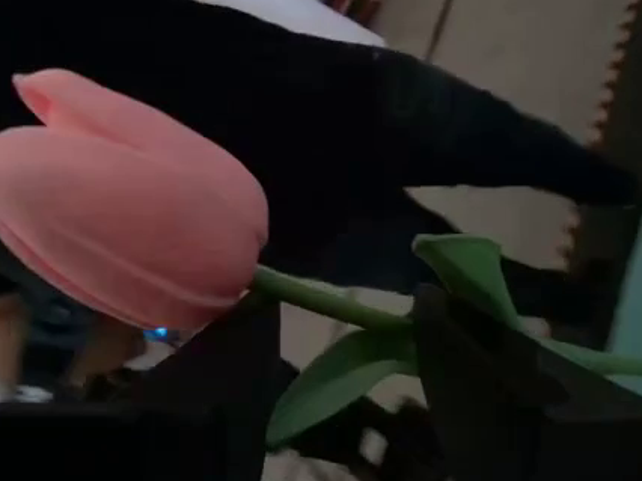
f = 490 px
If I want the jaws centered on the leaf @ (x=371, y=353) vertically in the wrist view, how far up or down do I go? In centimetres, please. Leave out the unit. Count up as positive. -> -1.2
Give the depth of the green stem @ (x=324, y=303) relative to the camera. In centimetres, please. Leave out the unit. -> 10.6
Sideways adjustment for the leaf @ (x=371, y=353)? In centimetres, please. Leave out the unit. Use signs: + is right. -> +0.5
